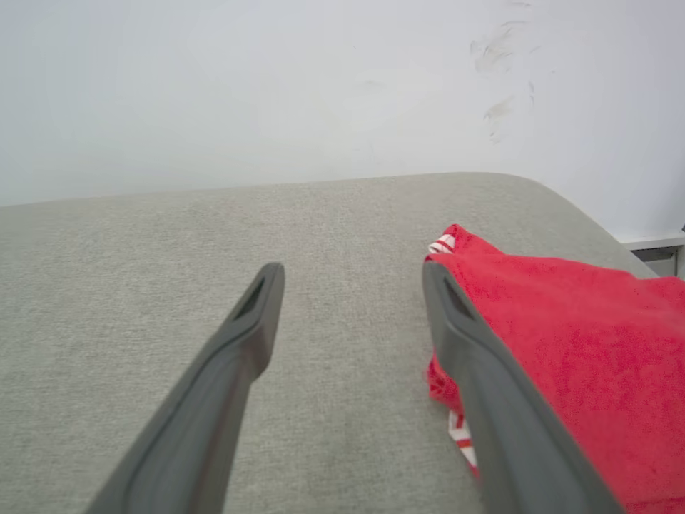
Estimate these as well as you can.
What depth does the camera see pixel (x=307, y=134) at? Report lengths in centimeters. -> Maybe 55.4 centimetres.
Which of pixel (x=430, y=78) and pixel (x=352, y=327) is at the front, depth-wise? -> Closer: pixel (x=352, y=327)
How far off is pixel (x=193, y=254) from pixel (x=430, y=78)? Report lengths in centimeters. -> It's about 44.0 centimetres.
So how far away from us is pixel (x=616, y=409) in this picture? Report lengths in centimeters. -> Its depth is about 15.3 centimetres.
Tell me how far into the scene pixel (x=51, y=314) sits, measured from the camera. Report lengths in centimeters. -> Roughly 23.5 centimetres.
